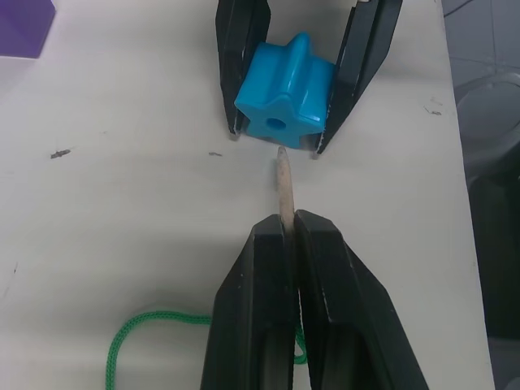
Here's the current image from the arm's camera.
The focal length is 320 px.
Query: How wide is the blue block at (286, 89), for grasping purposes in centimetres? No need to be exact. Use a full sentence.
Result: The real width of the blue block at (286, 89) is roughly 3 cm.
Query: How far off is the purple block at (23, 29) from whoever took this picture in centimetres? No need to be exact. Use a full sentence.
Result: The distance between the lens and the purple block at (23, 29) is 13 cm.
